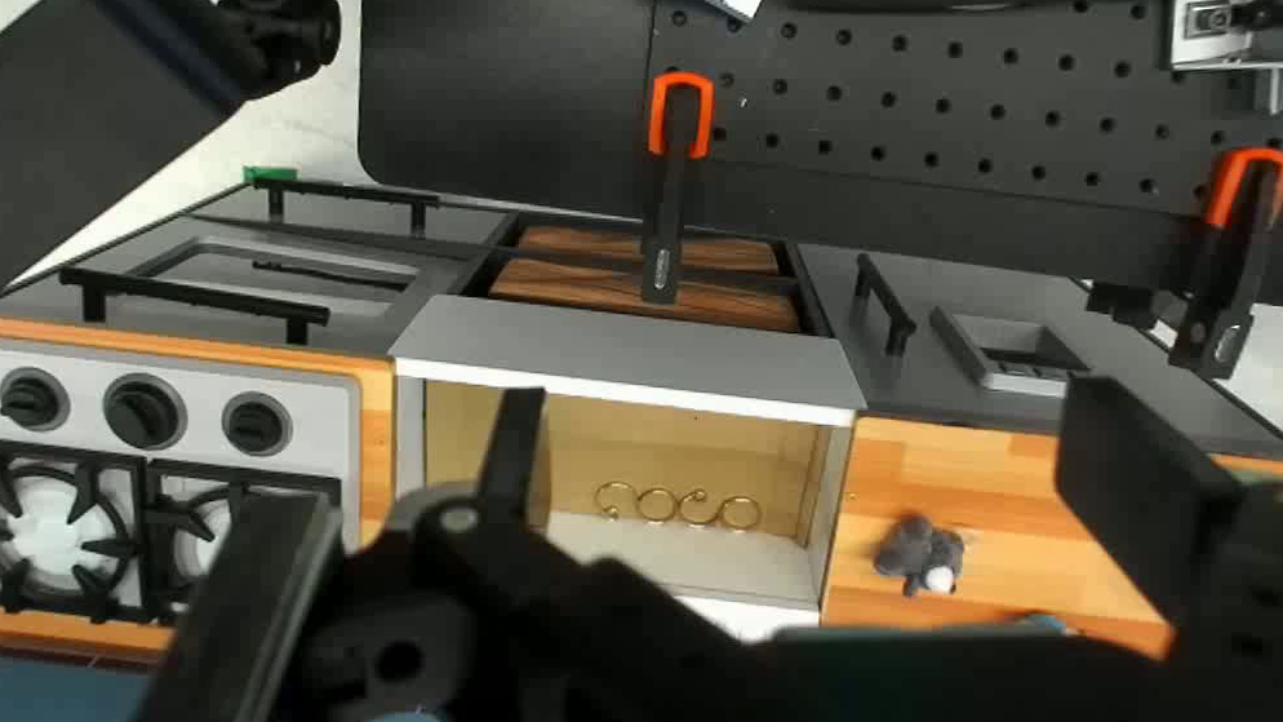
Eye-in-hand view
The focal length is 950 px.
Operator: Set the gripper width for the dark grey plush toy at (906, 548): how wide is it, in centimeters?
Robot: Edge to edge, the dark grey plush toy at (906, 548) spans 5.6 cm.
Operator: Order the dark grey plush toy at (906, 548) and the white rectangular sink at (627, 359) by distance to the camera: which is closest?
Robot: For the dark grey plush toy at (906, 548) versus the white rectangular sink at (627, 359), closer to the camera is the dark grey plush toy.
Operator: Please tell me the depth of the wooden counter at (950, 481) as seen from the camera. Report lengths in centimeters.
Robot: The distance from the camera to the wooden counter at (950, 481) is 65.2 cm.
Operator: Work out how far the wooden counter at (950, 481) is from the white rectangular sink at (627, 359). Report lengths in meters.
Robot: As the crow flies, the wooden counter at (950, 481) to the white rectangular sink at (627, 359) is 0.250 m.
